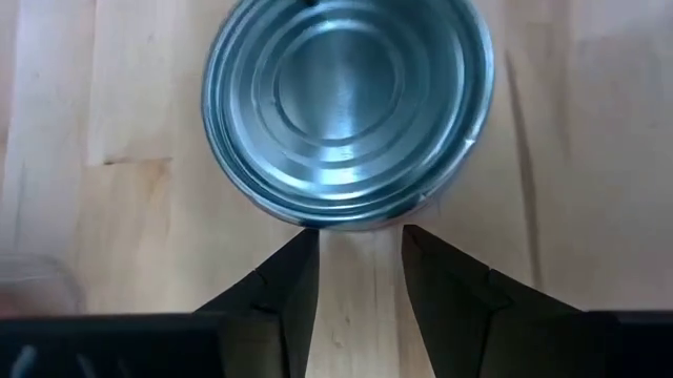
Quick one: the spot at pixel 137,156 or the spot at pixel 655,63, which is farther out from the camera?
the spot at pixel 137,156
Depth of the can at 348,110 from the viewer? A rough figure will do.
roughly 10 centimetres
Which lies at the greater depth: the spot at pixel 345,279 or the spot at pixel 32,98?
the spot at pixel 32,98
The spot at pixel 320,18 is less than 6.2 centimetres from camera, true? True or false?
false
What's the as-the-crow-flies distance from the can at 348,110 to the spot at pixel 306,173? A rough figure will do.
roughly 2 centimetres
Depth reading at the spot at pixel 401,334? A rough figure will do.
roughly 11 centimetres
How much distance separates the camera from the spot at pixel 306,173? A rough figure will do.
roughly 9 centimetres
